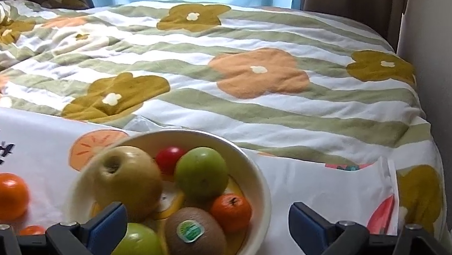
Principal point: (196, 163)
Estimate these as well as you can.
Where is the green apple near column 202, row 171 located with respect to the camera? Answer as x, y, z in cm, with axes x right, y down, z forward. (-0.3, 3.5, 28.6)
